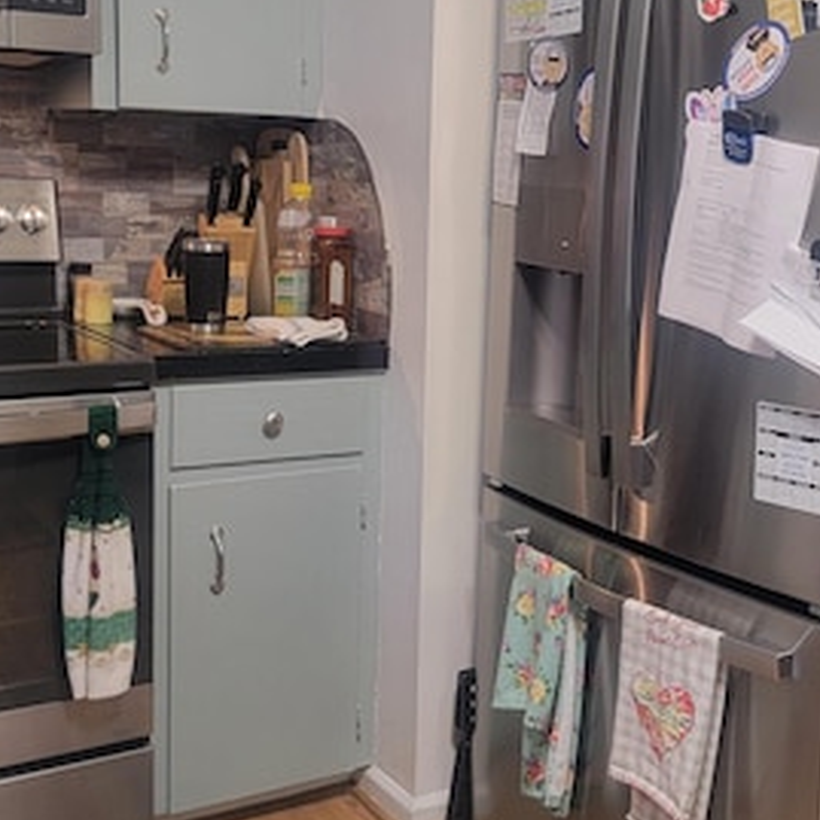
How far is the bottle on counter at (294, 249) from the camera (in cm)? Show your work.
Edges: (295, 181), (289, 316)
Real span ~ 27.2 cm
Span in pixels = sqrt((295 - 289)**2 + (316 - 181)**2) = 135 px
Focal length ~ 1330 px
Depth = focal length * real span / span in pixels = 1330 * 27.2 / 135 = 268.0 cm
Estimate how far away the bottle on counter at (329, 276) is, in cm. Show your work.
Edges: (332, 216), (332, 318)
Real span ~ 20.4 cm
Span in pixels = 318 - 216 = 102 px
Depth = focal length * real span / span in pixels = 1330 * 20.4 / 102 = 266.0 cm
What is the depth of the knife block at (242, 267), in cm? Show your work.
Edges: (221, 214), (245, 318)
Real span ~ 21.8 cm
Span in pixels = sqrt((245 - 221)**2 + (318 - 214)**2) = 107 px
Depth = focal length * real span / span in pixels = 1330 * 21.8 / 107 = 271.0 cm
